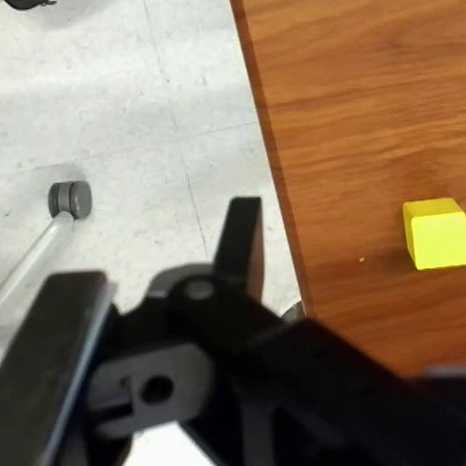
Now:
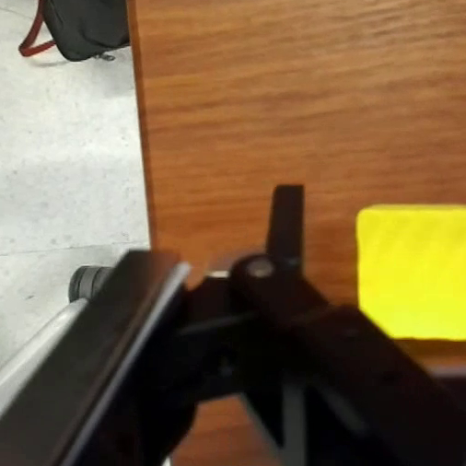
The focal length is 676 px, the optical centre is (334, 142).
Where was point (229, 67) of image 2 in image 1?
[326, 143]
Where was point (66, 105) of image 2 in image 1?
[6, 42]
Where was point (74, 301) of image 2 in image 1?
[55, 215]
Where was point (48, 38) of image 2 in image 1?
out of view
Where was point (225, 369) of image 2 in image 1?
on the gripper
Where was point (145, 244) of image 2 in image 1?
[106, 158]
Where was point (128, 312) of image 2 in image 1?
on the gripper
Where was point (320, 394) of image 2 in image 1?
on the gripper
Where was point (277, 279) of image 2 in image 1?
on the gripper
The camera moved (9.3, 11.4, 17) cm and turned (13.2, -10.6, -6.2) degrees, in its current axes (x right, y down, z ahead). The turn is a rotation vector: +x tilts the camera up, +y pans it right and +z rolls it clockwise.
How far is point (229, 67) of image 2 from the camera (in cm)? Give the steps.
Match in image 1: (326, 143)
Lens distortion: small
With the camera's turn undone = (326, 143) rotated by (-13.2, 10.6, 6.2) degrees = (445, 309)
Disparity in y = 309 − 67 = 242 px
Pixels from centre = 309 − 142 = 167 px
Depth = (focal length × move down − pixels from centre × move ahead) ÷ disparity = (676 × 11.4 − 167 × 17) ÷ 242 = (7706.4 − 2839) ÷ 242 = 4867.4 ÷ 242 = 20.1 cm
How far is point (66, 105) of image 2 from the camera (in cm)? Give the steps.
Match in image 1: (6, 42)
Lens distortion: small
With the camera's turn undone = (6, 42) rotated by (-13.2, 10.6, 6.2) degrees = (156, 174)
Disparity in x = 156 − 66 = 90 px
Pixels from centre = 156 − 334 = -178 px
Depth = (focal length × move right − pixels from centre × move ahead) ÷ disparity = (676 × 9.3 − (-178) × 17) ÷ 90 = (6286.8 − (-3026)) ÷ 90 = 9312.8 ÷ 90 = 103.5 cm
